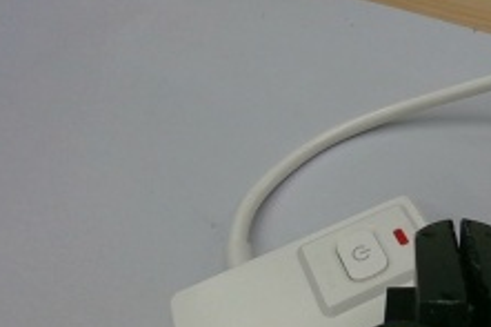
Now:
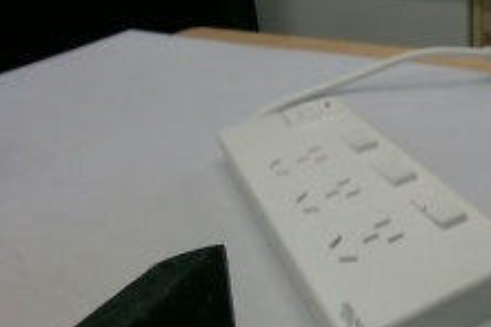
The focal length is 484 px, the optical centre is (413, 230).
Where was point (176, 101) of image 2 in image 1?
[127, 109]
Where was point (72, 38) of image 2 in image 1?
out of view
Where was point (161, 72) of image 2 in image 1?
[111, 27]
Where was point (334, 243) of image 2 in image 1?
out of view
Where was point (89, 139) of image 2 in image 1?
out of view
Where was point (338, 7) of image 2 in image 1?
out of view
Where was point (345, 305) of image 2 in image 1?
out of view
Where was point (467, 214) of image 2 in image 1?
out of view
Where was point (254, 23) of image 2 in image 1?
out of view
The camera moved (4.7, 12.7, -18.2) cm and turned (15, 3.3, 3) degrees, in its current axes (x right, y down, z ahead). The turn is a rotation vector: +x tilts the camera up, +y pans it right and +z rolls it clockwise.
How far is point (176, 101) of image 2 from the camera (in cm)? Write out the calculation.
Match in image 1: (127, 109)
Lens distortion: small
Without the rotation = (127, 109) rotated by (-15, -3.3, -3) degrees = (94, 252)
Disparity in y = 252 - 101 = 151 px
Pixels from centre = 252 - 230 = 22 px
Depth = (focal length · move down - pixels from centre · move ahead) / disparity = (484 · 12.7 - 22 · (-18.2)) / 151 = (6146.8 - (-400.4)) / 151 = 6547.2 / 151 = 43.4 cm
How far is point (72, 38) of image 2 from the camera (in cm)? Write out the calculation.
Match in image 1: out of view, so can't triangulate
Depth ≈ 113.7 cm
